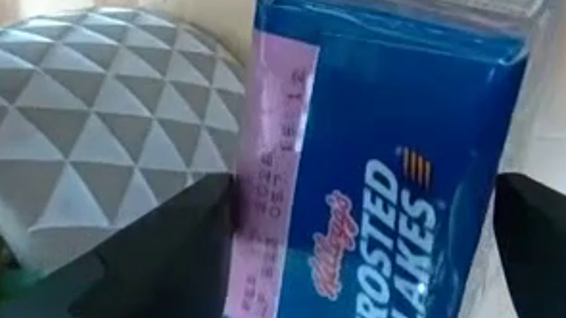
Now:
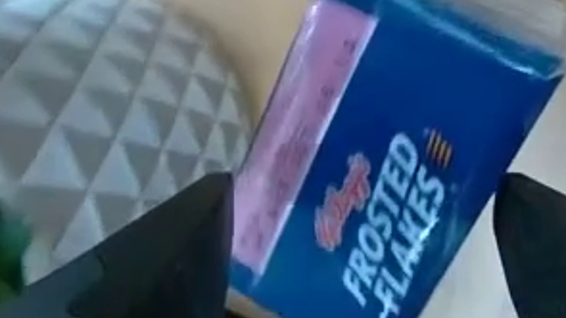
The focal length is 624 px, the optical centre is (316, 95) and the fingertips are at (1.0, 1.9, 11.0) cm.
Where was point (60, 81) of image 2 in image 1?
[69, 113]
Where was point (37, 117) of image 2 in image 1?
[47, 155]
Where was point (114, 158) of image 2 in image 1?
[136, 187]
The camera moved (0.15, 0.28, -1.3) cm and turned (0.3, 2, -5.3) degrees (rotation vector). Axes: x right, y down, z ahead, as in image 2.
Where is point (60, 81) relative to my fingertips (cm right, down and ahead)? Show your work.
In image 1: (69, 113)
Lens distortion: small
With the camera's turn undone = (69, 113) rotated by (-0.3, -2, 5.3) degrees = (43, 92)
Shift in x = 43 - 60 = -17 px
Pixels from centre = 43 - 316 = -273 px
Depth = (focal length · move right - pixels from centre · move ahead) / shift = (624 · 0.15 - (-273) · (-1.3)) / (-17) = (93.6 - 354.9) / (-17) = -261.3 / (-17) = 15.4 cm
Right of the camera = (x - centre x) · depth / focal length = (60 - 316) · 15.4 / 624 = -6.3 cm
Down from the camera = (y - centre y) · depth / focal length = (81 - 95) · 15.4 / 624 = -0.3 cm
From the fingertips = (right, down, depth) - fingertips = (-6.3, -0.3, 15.4) - (1.0, 1.9, 11.0) = (-7.3, -2.2, 4.4) cm
If I closed now, would that point be between the fingertips? no
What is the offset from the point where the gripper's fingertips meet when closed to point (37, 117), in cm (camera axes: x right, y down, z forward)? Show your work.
In image 1: (47, 155)
Lens distortion: small
With the camera's turn undone = (47, 155) rotated by (-0.3, -2, 5.3) degrees = (16, 133)
Shift in x = 16 - 37 = -21 px
Pixels from centre = 16 - 316 = -300 px
Depth = (focal length · move right - pixels from centre · move ahead) / shift = (624 · 0.15 - (-300) · (-1.3)) / (-21) = (93.6 - 390) / (-21) = -296.4 / (-21) = 14.1 cm
Right of the camera = (x - centre x) · depth / focal length = (37 - 316) · 14.1 / 624 = -6.3 cm
Down from the camera = (y - centre y) · depth / focal length = (117 - 95) · 14.1 / 624 = 0.5 cm
From the fingertips = (right, down, depth) - fingertips = (-6.3, 0.5, 14.1) - (1.0, 1.9, 11.0) = (-7.3, -1.4, 3.1) cm
If I closed now, would that point be between the fingertips? no
